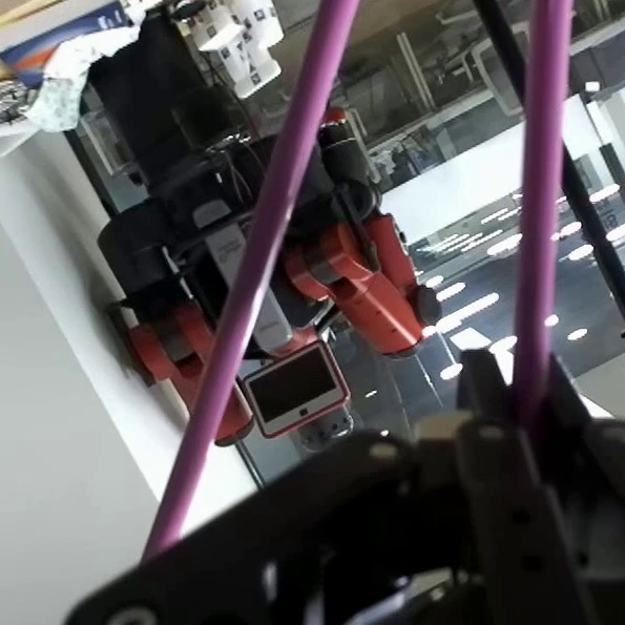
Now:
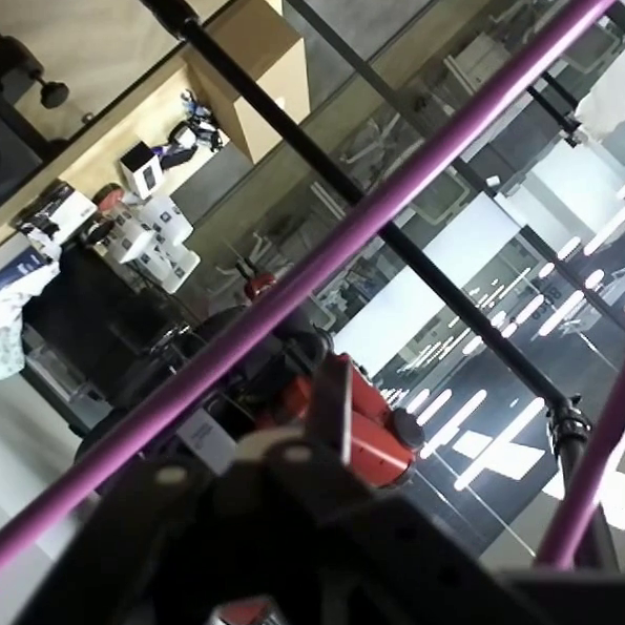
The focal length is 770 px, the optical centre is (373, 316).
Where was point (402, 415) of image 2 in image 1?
[426, 293]
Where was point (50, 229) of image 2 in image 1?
out of view
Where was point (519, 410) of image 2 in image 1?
hidden
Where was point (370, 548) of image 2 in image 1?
on the gripper
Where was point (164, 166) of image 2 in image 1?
out of view
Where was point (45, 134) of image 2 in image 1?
out of view
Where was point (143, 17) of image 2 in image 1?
out of view
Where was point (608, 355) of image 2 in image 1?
out of view
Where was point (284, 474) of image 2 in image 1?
on the gripper
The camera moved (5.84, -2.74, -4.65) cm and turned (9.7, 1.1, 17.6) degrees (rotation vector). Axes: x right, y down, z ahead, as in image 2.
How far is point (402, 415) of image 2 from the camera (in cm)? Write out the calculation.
In image 1: (426, 293)
Lens distortion: small
Corrected for the turn = (426, 293) rotated by (-9.7, -1.1, -17.6) degrees = (422, 409)
Shift in x = 422 − 402 = 20 px
Pixels from centre = 422 − 373 = 49 px
Depth = (focal length × move right − pixels from centre × move ahead) / shift = (770 × 5.84 − 49 × (-4.65)) / 20 = (4496.8 − (-227.85)) / 20 = 4724.65 / 20 = 236.2 cm
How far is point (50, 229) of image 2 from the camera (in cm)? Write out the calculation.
In image 1: out of view, so can't triangulate
Depth by eye ≈ 157.1 cm
